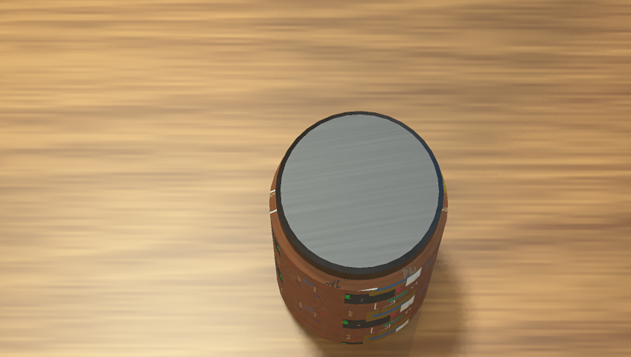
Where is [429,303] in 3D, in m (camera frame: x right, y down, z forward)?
(0.051, 0.056, 0.845)

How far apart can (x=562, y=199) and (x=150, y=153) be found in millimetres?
189

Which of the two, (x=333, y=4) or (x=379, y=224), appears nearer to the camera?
(x=379, y=224)

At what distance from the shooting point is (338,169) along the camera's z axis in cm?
71.1

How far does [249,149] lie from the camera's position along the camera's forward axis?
863 millimetres

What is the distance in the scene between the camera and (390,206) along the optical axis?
0.71 meters

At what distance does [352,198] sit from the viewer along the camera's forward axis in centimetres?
70.8

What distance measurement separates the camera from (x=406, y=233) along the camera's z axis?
27.72 inches

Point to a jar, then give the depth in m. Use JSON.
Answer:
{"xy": [356, 225], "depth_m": 0.705}

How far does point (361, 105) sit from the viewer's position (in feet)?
2.85

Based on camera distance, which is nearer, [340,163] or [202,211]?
[340,163]

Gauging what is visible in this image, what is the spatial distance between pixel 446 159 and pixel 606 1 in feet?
0.35

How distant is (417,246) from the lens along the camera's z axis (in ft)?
2.31

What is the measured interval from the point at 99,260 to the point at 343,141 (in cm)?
18.2

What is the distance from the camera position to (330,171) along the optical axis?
0.71 metres

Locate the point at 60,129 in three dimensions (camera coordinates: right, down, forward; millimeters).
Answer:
(-117, -22, 866)

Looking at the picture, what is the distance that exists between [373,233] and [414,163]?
3.1cm

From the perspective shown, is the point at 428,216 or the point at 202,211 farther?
the point at 202,211
